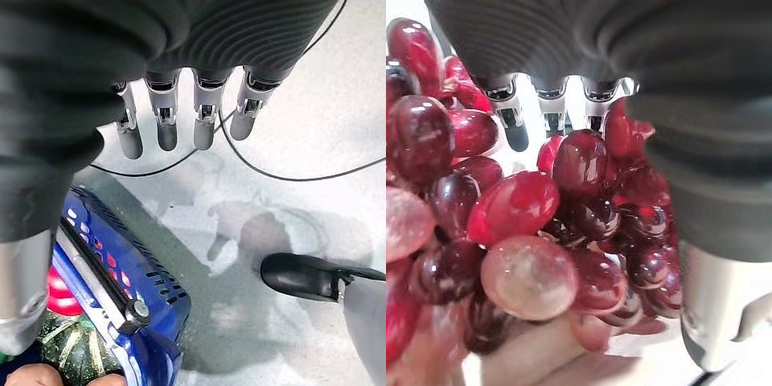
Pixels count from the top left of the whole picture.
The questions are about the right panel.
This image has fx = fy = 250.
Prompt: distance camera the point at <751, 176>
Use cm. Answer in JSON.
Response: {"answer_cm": 5.0}

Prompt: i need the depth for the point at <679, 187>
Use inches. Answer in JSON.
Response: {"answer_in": 2.4}

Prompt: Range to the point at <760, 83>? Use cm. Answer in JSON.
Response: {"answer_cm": 4.3}

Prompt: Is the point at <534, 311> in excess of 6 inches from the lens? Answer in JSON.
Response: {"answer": false}

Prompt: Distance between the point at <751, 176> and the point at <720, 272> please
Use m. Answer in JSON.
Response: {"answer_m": 0.026}

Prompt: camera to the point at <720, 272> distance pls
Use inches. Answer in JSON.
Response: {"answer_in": 2.5}

